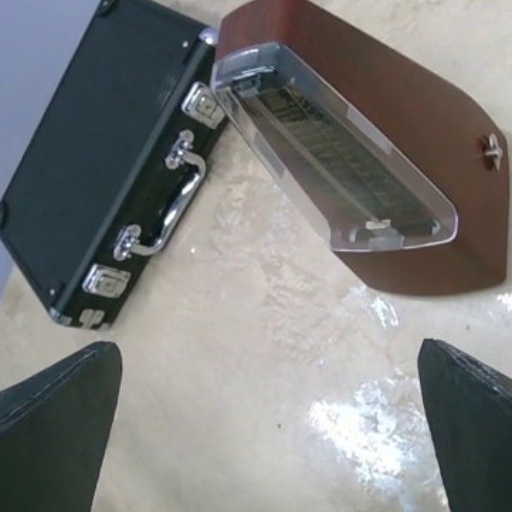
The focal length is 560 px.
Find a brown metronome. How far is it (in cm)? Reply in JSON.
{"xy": [385, 155], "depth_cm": 24.6}
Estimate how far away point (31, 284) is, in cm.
54.2
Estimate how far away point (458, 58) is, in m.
0.381
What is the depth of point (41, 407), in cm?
10.0
